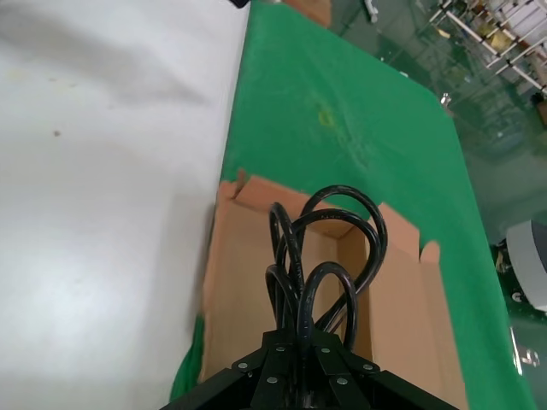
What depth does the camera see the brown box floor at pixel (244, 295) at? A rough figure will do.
Depth: 389 mm.
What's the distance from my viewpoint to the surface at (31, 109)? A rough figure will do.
370 mm.
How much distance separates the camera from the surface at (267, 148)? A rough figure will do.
Its depth is about 509 mm.
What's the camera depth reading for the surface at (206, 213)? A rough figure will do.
417 mm or so.
